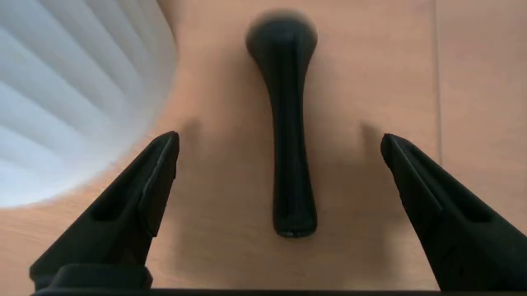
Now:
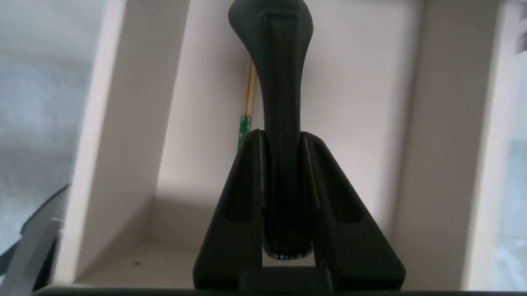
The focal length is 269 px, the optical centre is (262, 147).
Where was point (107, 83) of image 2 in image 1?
out of view
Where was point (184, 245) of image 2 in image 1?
out of view
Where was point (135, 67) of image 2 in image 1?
out of view
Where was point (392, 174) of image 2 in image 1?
out of view
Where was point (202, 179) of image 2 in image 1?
out of view
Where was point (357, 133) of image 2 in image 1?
out of view
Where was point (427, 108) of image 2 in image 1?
out of view
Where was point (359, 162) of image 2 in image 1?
out of view
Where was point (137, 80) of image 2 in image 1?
out of view
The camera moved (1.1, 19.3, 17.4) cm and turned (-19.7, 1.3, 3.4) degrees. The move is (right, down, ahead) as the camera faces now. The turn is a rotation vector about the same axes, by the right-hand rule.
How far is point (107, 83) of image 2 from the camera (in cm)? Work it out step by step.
In image 1: out of view, so can't triangulate
Estimated depth ≈ 24.1 cm
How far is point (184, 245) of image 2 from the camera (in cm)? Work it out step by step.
In image 1: out of view, so can't triangulate
Estimated depth ≈ 38.5 cm
